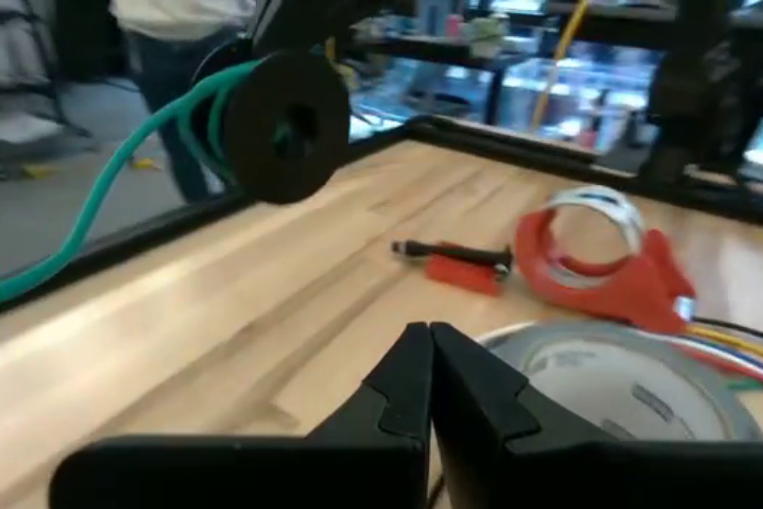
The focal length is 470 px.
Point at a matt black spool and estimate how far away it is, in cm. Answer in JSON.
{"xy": [286, 116], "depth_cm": 20.2}
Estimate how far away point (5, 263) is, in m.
1.836
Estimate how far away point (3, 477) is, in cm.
22.7
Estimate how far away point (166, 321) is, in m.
0.335
